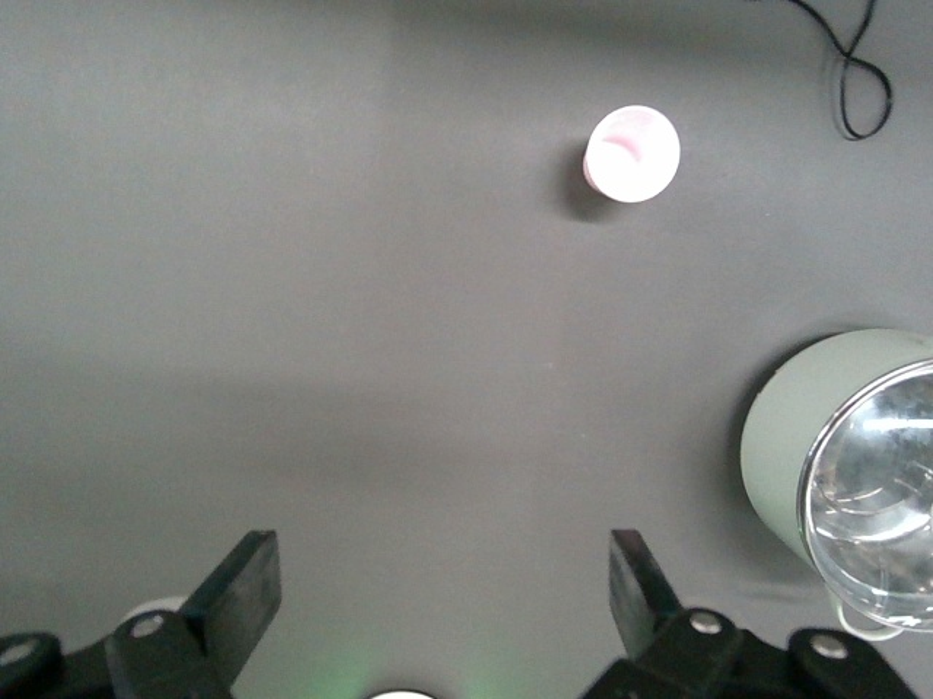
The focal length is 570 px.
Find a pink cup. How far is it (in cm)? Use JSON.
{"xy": [631, 155], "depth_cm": 53.3}
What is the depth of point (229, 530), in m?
0.628
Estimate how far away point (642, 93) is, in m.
0.533
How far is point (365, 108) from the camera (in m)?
0.539
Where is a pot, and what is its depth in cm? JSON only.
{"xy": [815, 439], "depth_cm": 46.5}
